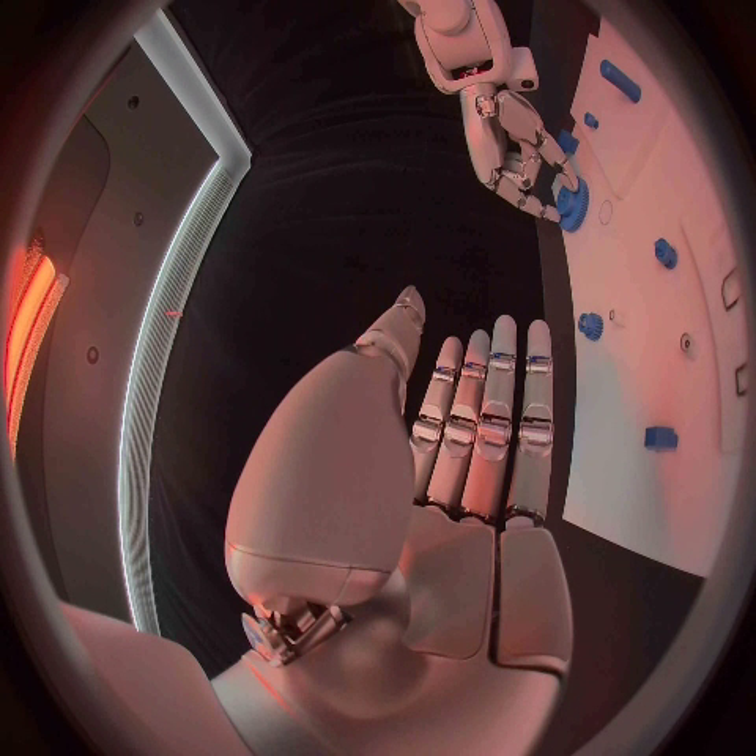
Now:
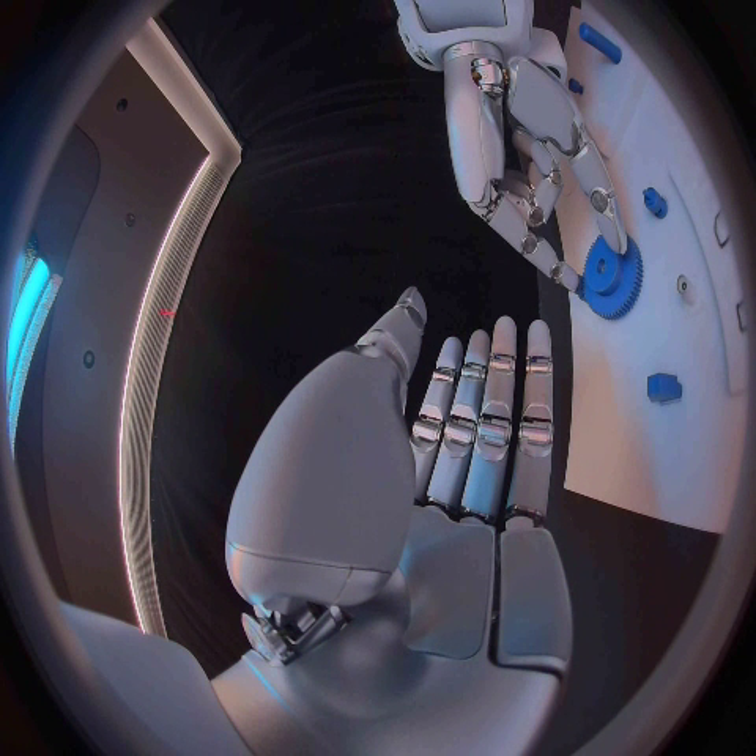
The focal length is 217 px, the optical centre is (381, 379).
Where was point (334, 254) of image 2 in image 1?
[341, 266]
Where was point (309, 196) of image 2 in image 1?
[317, 206]
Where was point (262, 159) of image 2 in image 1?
[271, 166]
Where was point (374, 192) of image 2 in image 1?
[381, 206]
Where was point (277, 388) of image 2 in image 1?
[281, 397]
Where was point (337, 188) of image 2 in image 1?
[345, 199]
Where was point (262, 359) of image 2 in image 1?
[266, 368]
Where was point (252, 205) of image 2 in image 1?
[260, 212]
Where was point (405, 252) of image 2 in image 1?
[411, 268]
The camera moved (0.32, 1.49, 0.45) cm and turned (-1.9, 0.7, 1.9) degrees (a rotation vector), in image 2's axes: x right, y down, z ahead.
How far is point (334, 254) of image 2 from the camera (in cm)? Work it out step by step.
Same point in image 1: (341, 266)
Lens distortion: too large to triangulate
Estimated depth ~ 76.4 cm
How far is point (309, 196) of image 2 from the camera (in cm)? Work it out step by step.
Same point in image 1: (317, 206)
Lens distortion: too large to triangulate
Estimated depth ~ 83.8 cm
